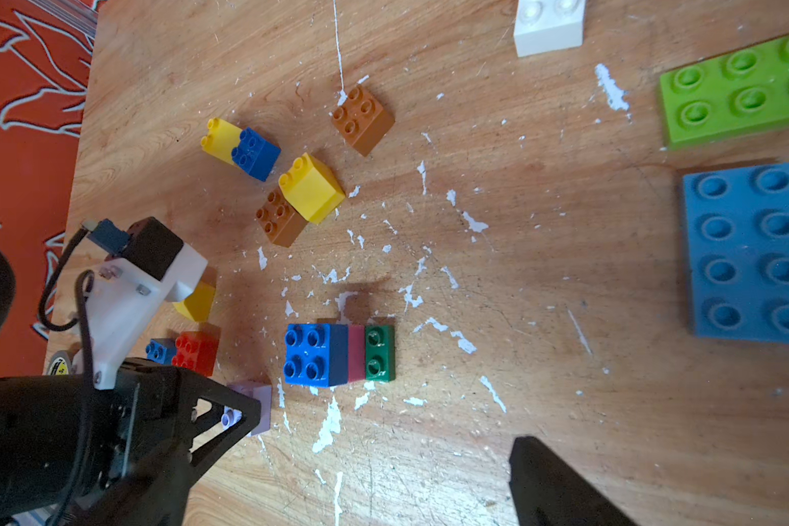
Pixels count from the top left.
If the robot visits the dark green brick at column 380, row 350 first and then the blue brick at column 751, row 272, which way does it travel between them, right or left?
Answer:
right
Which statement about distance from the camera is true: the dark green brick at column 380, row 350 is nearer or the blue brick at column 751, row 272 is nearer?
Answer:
the blue brick is nearer
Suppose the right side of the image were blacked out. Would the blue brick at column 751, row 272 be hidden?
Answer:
yes
